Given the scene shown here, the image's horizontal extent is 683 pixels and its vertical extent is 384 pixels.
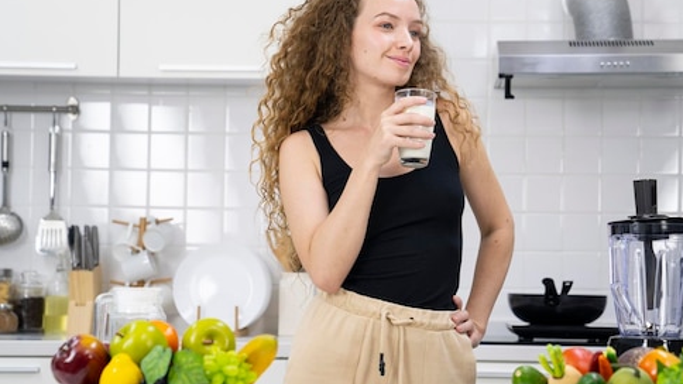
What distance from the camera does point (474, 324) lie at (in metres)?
2.41

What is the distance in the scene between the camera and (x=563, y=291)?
3.38 m

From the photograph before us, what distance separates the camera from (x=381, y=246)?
7.30 ft

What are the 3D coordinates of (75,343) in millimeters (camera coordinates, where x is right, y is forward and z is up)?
(-317, 1381, -181)

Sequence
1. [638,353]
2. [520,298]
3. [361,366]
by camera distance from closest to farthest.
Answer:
[638,353] → [361,366] → [520,298]

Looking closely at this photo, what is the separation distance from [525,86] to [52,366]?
273 centimetres

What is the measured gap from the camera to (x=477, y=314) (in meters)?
2.46

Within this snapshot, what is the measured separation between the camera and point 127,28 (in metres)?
3.62

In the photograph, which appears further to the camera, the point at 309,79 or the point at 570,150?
the point at 570,150

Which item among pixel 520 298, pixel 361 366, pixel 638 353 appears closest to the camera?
pixel 638 353

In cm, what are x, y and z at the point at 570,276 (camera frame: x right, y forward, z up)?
(77, 386, -28)

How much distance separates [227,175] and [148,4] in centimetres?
67

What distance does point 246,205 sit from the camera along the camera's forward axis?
3.95 m

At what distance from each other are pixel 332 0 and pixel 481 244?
2.05ft

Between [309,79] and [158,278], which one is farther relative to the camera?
[158,278]

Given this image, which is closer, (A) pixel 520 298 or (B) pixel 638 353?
(B) pixel 638 353

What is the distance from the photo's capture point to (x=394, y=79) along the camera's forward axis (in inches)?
87.6

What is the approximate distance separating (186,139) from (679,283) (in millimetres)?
2204

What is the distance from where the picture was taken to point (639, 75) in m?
3.51

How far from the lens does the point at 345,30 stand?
7.68 feet

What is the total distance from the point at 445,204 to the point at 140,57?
1665 mm

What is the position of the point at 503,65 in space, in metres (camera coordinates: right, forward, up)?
(0.49, 3.51, 0.39)

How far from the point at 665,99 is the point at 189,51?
1.60 metres
